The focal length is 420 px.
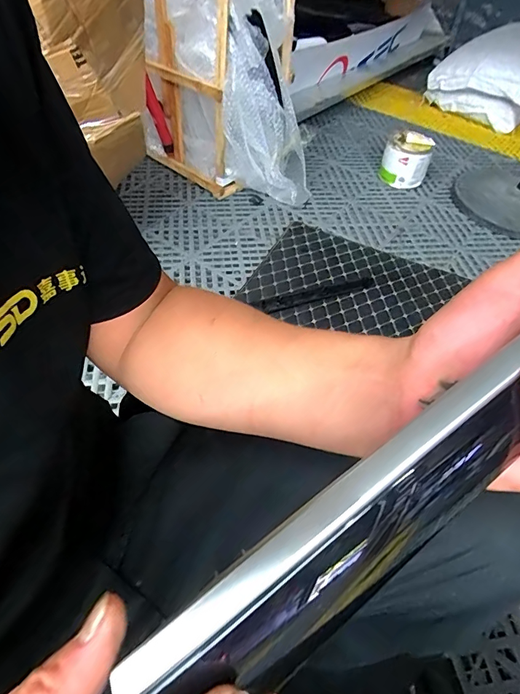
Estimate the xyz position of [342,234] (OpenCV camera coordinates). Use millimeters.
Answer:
(277, -376, 1401)

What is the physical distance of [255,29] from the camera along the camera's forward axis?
1130 mm

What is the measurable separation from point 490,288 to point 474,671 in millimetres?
728

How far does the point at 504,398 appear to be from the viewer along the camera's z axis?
17.2 centimetres

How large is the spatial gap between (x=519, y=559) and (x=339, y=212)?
134.1 centimetres

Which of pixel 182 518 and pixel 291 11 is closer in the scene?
pixel 182 518

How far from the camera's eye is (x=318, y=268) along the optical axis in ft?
4.109

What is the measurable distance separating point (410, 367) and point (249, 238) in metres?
1.181

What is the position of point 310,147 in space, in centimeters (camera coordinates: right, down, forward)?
(21.5, -85.5, 179.8)

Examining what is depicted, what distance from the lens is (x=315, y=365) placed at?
0.244 metres

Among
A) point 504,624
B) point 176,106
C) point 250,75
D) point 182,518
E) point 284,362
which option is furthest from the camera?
point 176,106

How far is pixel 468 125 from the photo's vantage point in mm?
2323

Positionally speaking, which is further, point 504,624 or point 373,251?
point 373,251

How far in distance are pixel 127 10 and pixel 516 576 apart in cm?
110.7

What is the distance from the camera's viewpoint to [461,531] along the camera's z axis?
27.5 cm

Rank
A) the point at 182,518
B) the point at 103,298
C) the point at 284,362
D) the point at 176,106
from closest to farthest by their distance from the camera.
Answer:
the point at 284,362
the point at 103,298
the point at 182,518
the point at 176,106

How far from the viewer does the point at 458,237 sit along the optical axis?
1.482 meters

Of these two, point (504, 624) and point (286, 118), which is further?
point (286, 118)

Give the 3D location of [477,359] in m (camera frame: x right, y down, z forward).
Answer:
(0.098, 0.006, 0.188)

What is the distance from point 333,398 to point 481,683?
0.697 meters

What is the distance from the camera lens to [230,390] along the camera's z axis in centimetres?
27.3

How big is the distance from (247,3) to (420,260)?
2.882 ft

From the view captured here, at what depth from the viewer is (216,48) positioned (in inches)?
46.36
